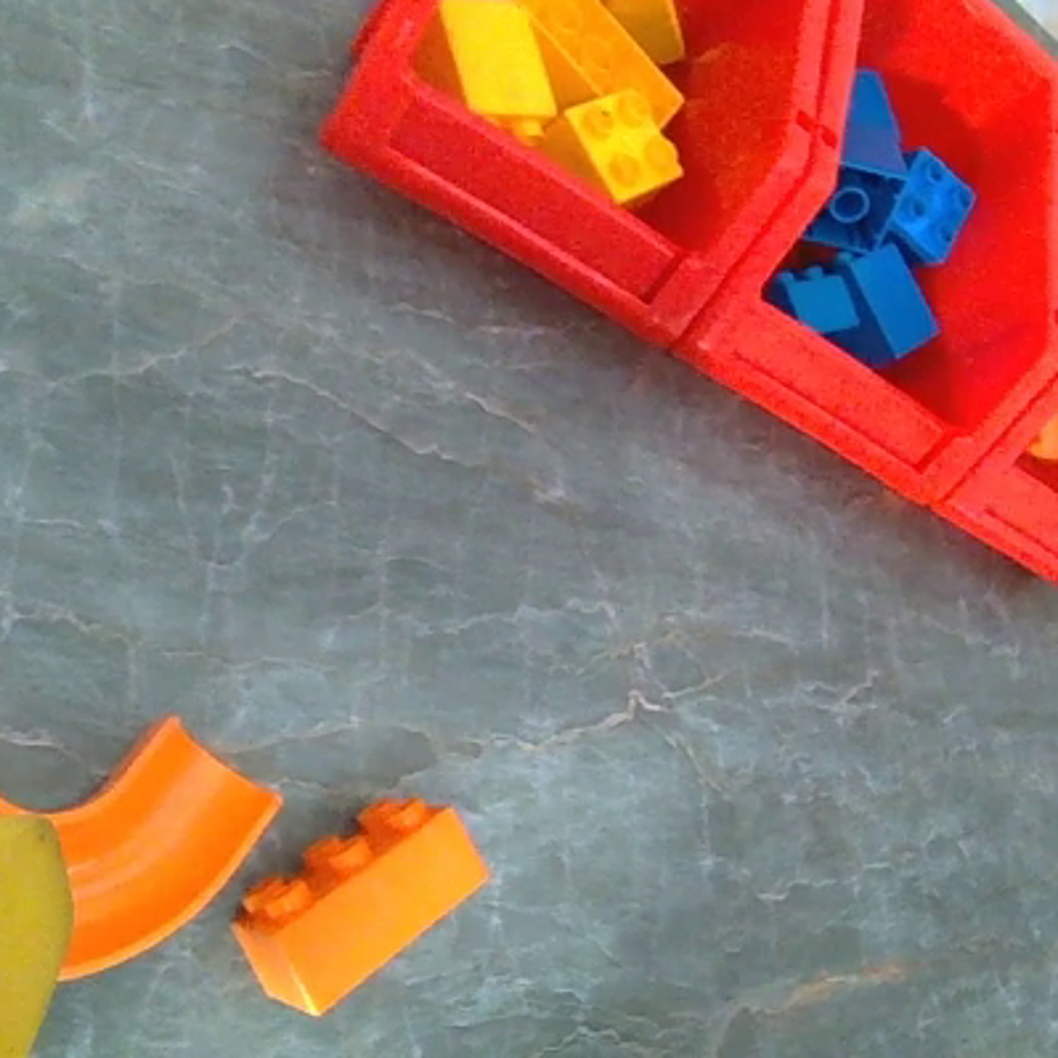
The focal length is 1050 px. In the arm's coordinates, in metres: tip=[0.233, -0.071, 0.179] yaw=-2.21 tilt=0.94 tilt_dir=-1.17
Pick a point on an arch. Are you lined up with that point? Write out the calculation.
Arch: pixel (147, 847)
Where the gripper would land, going straight down: (148, 840)
Error right in the image: about 0.000 m
Error up in the image: about -0.002 m
Image right, in the arm's axes = (cos(yaw), sin(yaw)) = (cos(-2.21), sin(-2.21)) = (-0.597, -0.803)
Image up, in the arm's axes = (-sin(yaw), cos(yaw)) = (0.803, -0.597)
Move = error right * image right + error up * image up = 0.000 * (-0.597, -0.803) + (-0.002) * (0.803, -0.597) = (-0.002, 0.001) m
Goal = tip + move = (0.233, -0.071) + (-0.002, 0.001) = (0.231, -0.070) m
Distance to move = sqrt((-0.002)^2 + 0.001^2) = 0.002 m
Lined up (within 0.02 m)? 0.002 < 0.02, so yes
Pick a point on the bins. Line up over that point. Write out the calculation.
Bins: pixel (518, 210)
Where the gripper would land, going straight down: (148, 840)
Error right in the image: about 0.076 m
Error up in the image: about 0.166 m
Image right, in the arm's axes = (cos(yaw), sin(yaw)) = (cos(-2.21), sin(-2.21)) = (-0.597, -0.803)
Image up, in the arm's axes = (-sin(yaw), cos(yaw)) = (0.803, -0.597)
Move = error right * image right + error up * image up = 0.076 * (-0.597, -0.803) + 0.166 * (0.803, -0.597) = (0.088, -0.160) m
Goal = tip + move = (0.233, -0.071) + (0.088, -0.160) = (0.321, -0.231) m
Distance to move = sqrt(0.088^2 + (-0.160)^2) = 0.183 m
Already lined up (within 0.02 m)? 0.183 >= 0.02, so no
